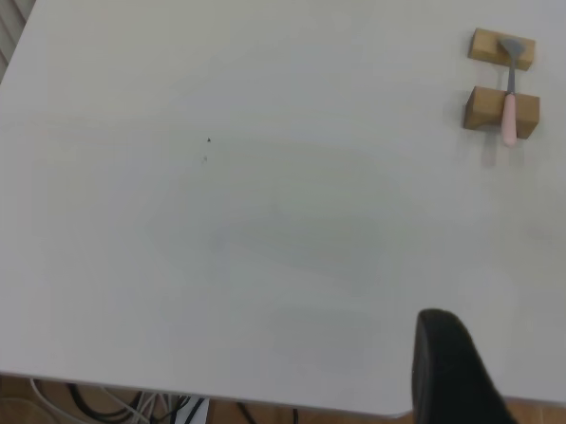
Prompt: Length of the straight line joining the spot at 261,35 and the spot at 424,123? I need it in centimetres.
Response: 19.4 centimetres.

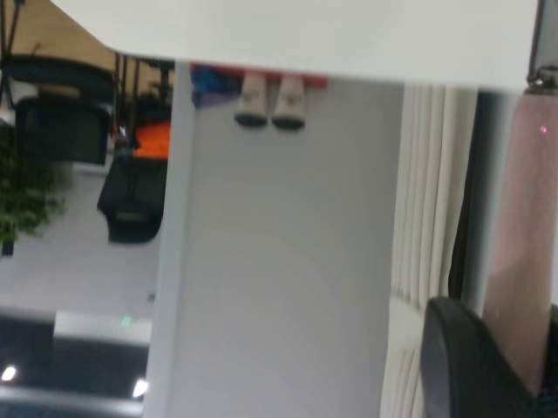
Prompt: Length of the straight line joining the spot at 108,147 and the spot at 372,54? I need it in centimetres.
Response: 326.7 centimetres.

